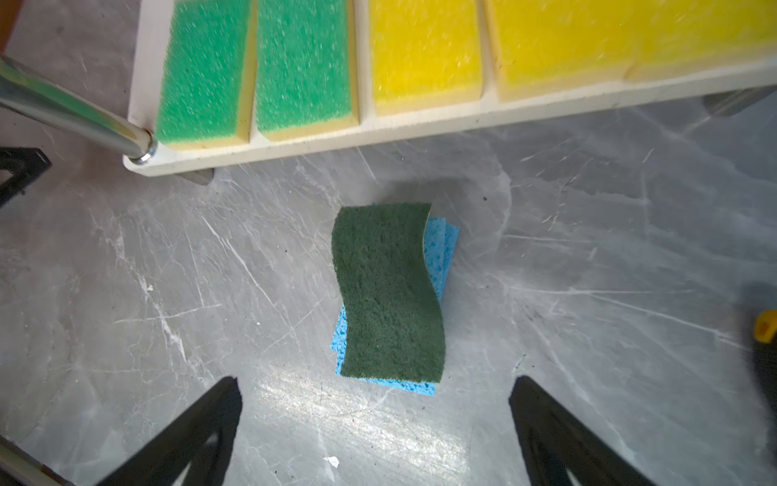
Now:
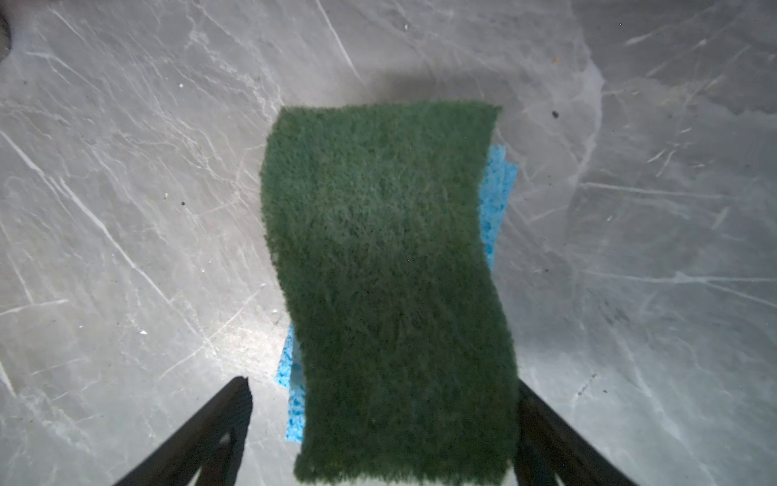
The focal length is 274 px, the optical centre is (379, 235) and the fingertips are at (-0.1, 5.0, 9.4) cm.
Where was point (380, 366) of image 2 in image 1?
[380, 318]
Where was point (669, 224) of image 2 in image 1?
[560, 258]
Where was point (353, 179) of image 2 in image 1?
[369, 234]
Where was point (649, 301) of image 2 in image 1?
[554, 306]
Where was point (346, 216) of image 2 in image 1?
[366, 250]
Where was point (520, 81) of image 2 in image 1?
[464, 182]
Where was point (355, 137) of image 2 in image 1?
[370, 217]
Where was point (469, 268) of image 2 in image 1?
[418, 272]
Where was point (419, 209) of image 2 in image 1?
[397, 246]
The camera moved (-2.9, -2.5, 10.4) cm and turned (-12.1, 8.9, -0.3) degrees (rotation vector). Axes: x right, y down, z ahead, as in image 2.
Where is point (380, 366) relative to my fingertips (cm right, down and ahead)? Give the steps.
Match in image 1: (380, 318)
Lens distortion: small
Without the rotation = (380, 318) rotated by (12.1, -8.9, 0.3) degrees = (338, 258)
Parallax in y = 258 − 366 = -108 px
Pixels from centre = 258 − 235 = 23 px
Depth = (focal length × move down − pixels from centre × move ahead) ÷ parallax = (274 × (-2.5) − 23 × 10.4) ÷ (-108) = (-685 − 239.2) ÷ (-108) = -924.2 ÷ (-108) = 8.6 cm
Right of the camera ≈ 0.0 cm
Down from the camera ≈ 3.8 cm
Offset = (right, down, depth) − fingertips = (0.0, 3.8, 8.6) − (-0.1, 5.0, 9.4) = (0.1, -1.2, -0.8) cm
Between the fingers? maybe
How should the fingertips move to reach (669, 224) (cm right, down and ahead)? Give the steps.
Match in image 1: (560, 258)
Lens distortion: small
Without the rotation = (560, 258) rotated by (12.1, -8.9, 0.3) degrees = (505, 201)
Parallax in x = 505 − 669 = -164 px
Pixels from centre = 505 − 379 = 126 px
Depth = (focal length × move right − pixels from centre × move ahead) ÷ parallax = (274 × (-2.9) − 126 × 10.4) ÷ (-164) = (-794.6 − 1310.4) ÷ (-164) = -2105 ÷ (-164) = 12.8 cm
Right of the camera = (x − centre x) × depth ÷ focal length = (669 − 379) × 12.8 ÷ 274 = 13.5 cm
Down from the camera = (y − centre y) × depth ÷ focal length = (224 − 235) × 12.8 ÷ 274 = -0.5 cm
Offset = (right, down, depth) − fingertips = (13.5, -0.5, 12.8) − (-0.1, 5.0, 9.4) = (13.6, -5.5, 3.4) cm
Between the fingers? no
